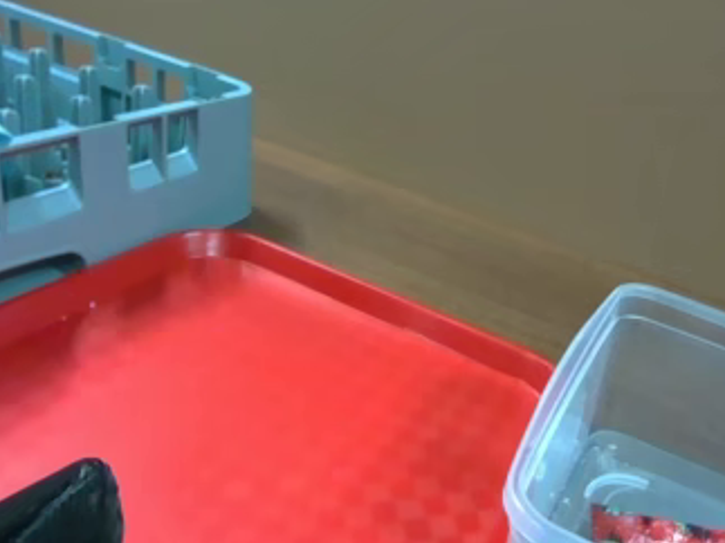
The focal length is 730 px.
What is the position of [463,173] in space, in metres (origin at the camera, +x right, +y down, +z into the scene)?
(0.092, -0.088, 0.644)

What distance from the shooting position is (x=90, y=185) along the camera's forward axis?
1.482 ft

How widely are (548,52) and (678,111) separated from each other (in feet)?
0.372

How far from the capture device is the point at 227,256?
526mm

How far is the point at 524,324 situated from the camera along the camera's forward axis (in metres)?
0.503

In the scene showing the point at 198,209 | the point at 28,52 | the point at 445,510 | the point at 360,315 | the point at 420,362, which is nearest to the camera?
the point at 445,510

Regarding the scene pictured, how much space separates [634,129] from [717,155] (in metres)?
0.067

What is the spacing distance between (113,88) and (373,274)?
273 mm

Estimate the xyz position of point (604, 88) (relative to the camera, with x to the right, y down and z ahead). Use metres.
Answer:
(0.191, -0.145, 0.548)

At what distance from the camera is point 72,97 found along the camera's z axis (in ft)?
2.032

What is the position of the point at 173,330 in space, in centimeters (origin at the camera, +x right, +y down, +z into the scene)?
(-10.7, 3.4, 44.4)

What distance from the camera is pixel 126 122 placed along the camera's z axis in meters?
0.458

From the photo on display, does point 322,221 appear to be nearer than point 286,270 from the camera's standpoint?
No

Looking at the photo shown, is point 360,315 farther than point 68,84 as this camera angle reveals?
No

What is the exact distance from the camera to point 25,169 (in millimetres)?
427

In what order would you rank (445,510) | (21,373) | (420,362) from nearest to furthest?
(445,510), (21,373), (420,362)

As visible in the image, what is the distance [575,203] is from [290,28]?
312mm

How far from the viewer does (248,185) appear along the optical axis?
57.6 centimetres

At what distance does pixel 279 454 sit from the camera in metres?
0.365

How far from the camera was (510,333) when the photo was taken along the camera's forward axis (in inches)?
19.22

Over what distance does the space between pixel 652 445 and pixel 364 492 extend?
0.497 ft

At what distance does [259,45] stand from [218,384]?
414 millimetres

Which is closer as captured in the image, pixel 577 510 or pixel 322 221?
pixel 577 510
